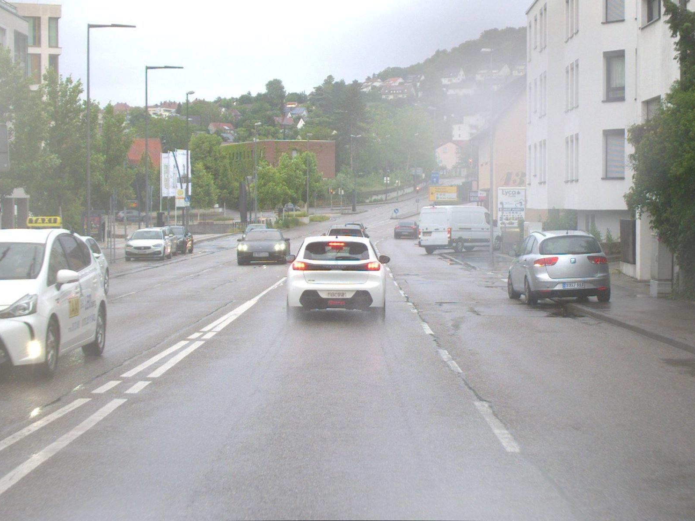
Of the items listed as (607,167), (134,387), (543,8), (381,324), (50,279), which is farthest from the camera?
(543,8)

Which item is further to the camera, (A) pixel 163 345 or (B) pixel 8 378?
(A) pixel 163 345

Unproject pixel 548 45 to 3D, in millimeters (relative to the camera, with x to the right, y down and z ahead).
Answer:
(8961, -9510, 66306)

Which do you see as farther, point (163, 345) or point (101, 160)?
point (101, 160)

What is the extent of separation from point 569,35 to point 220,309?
35.6 m

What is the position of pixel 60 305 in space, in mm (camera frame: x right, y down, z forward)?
(-3035, 470, 15727)

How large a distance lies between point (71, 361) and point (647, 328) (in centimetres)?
1047

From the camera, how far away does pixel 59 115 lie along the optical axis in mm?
62495

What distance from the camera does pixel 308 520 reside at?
7.92m

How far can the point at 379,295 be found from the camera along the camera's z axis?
80.0ft

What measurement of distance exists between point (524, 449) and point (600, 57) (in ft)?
150

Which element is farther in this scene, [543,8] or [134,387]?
[543,8]

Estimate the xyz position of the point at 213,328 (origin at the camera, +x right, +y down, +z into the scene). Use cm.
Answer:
(-212, 106, 2346)

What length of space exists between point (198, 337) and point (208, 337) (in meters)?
0.23

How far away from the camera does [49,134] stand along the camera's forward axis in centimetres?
6173

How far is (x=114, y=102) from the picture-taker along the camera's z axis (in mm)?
75096

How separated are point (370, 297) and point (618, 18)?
106 feet

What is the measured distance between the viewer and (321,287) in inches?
960

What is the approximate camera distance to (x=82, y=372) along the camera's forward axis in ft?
53.4

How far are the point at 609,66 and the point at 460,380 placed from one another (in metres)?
40.4

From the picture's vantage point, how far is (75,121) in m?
75.4

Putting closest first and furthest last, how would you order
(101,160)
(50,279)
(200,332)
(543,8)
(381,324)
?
1. (50,279)
2. (200,332)
3. (381,324)
4. (543,8)
5. (101,160)

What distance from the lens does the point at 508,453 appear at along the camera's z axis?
10.4m
